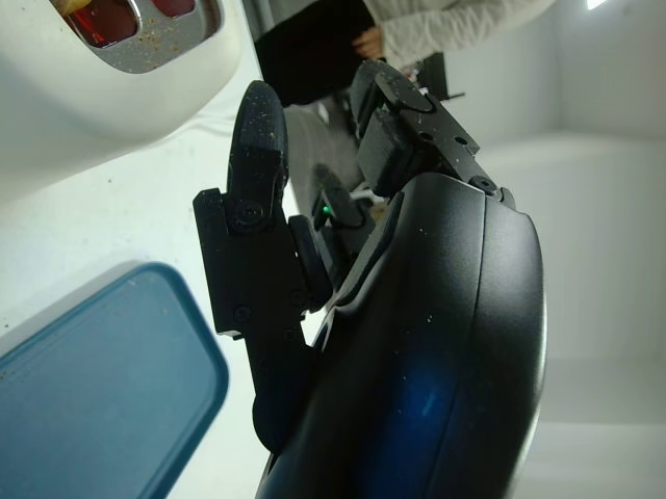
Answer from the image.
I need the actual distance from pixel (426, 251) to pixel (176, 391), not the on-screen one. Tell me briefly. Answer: Looks like 289 millimeters.
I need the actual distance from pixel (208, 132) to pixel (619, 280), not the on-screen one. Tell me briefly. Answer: Looks like 3302 millimeters.
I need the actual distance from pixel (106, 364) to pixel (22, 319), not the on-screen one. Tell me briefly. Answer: Looks like 63 millimeters.
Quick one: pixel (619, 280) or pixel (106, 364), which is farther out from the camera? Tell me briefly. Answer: Farther: pixel (619, 280)
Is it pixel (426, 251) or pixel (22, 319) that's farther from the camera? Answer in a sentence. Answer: It would be pixel (22, 319).
